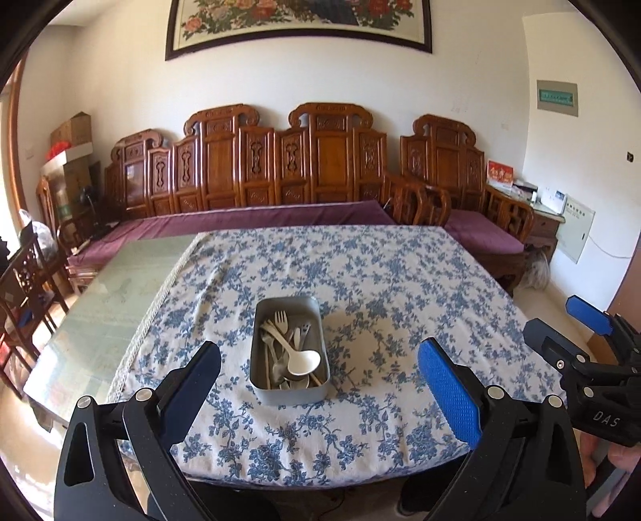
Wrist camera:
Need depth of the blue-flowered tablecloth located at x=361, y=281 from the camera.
About 63.3 cm from the camera.

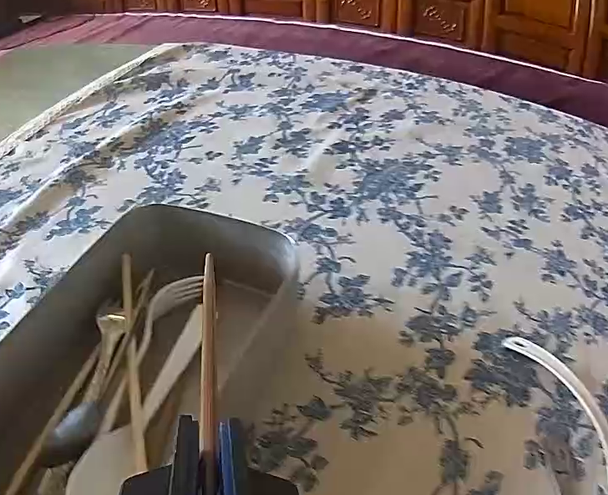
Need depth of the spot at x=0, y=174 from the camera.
About 47.6 cm from the camera.

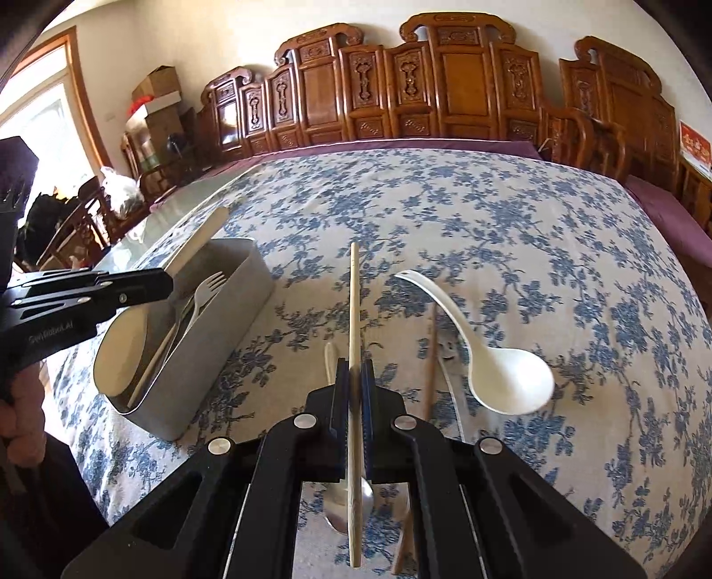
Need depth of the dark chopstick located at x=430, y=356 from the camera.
About 19.4 cm from the camera.

